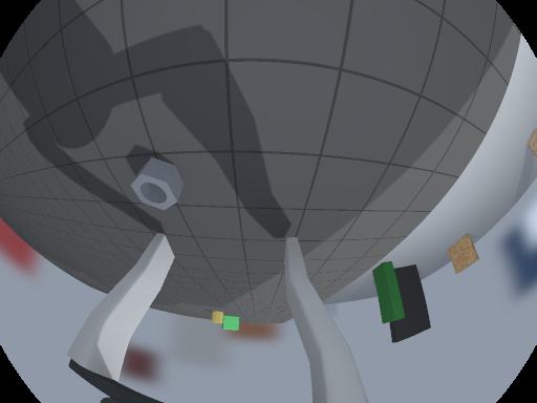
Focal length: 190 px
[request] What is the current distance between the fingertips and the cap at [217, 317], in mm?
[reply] 426
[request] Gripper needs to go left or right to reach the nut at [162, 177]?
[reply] left
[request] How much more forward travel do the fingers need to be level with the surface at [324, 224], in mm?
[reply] 5
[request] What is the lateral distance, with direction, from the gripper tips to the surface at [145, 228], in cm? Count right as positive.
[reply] -5.7
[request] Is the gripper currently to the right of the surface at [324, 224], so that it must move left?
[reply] No
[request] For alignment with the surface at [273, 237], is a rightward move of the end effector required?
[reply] Yes
